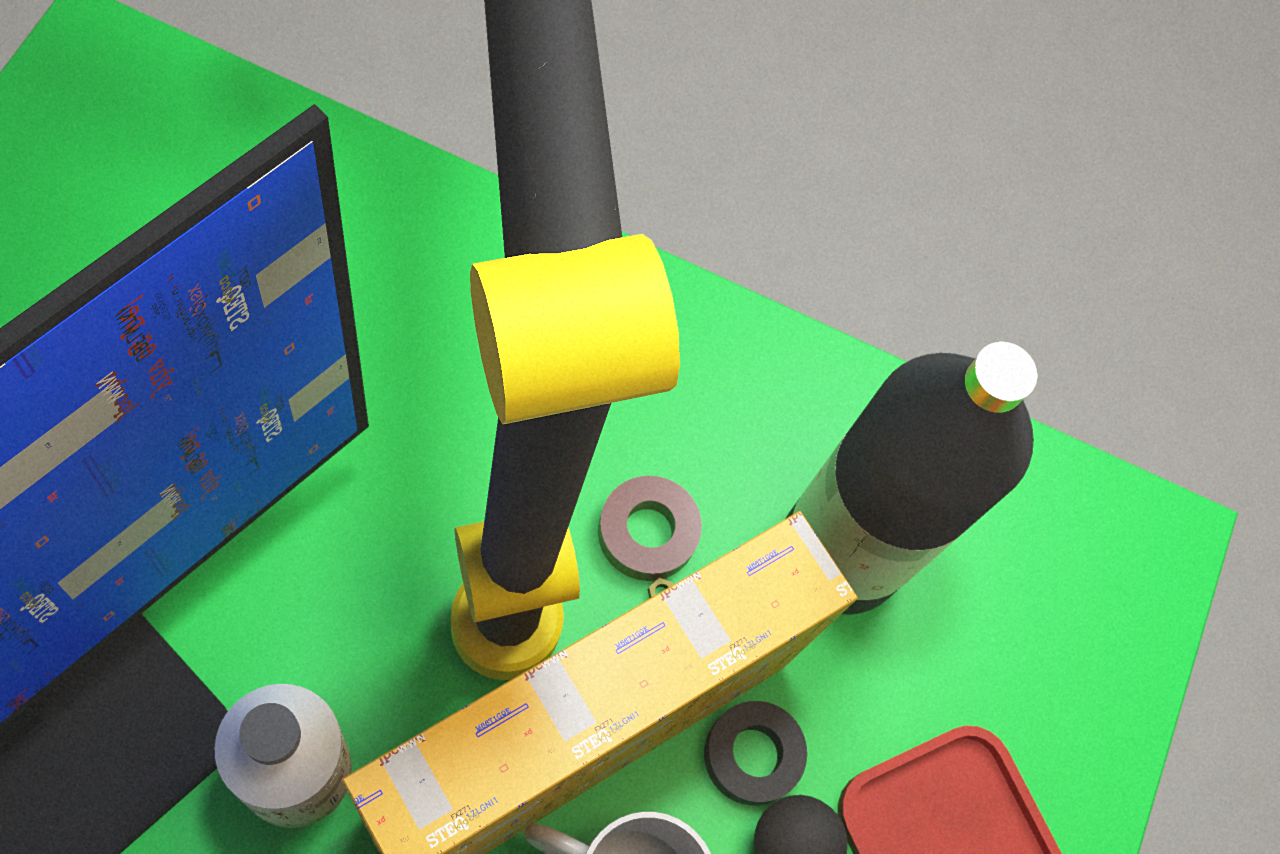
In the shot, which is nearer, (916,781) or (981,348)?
(916,781)

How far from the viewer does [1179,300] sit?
1.903m

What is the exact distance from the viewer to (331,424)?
33.09 inches

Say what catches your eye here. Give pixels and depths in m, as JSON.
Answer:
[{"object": "box", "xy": [603, 699], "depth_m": 0.745}]

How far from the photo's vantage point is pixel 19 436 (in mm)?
580

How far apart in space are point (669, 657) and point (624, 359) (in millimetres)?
323

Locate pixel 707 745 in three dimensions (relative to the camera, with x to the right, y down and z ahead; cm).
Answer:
(4.2, 19.9, 92.0)

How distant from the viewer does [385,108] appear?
6.093 feet

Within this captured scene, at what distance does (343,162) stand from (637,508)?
0.329 m

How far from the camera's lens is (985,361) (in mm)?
702

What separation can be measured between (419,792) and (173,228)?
1.016 ft

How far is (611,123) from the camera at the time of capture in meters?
1.891

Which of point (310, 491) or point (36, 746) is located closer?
point (36, 746)

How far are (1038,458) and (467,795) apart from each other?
506mm

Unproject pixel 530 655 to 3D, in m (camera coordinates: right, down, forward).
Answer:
(-0.067, 0.140, 0.903)

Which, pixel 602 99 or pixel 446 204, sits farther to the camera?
pixel 446 204

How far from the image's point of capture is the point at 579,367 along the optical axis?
463mm

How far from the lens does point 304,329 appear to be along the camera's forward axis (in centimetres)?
71.2
